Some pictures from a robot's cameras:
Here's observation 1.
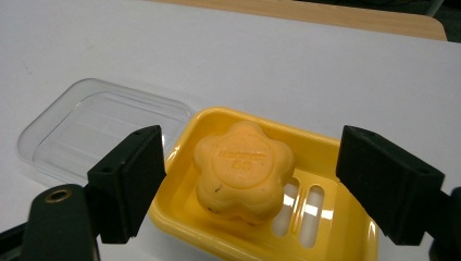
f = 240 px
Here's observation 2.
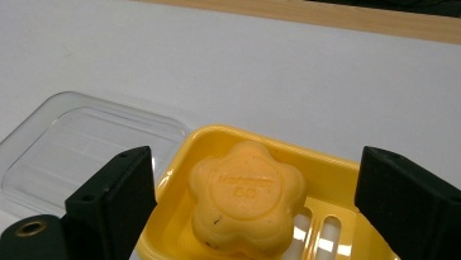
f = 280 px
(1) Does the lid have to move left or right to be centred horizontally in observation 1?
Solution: Right.
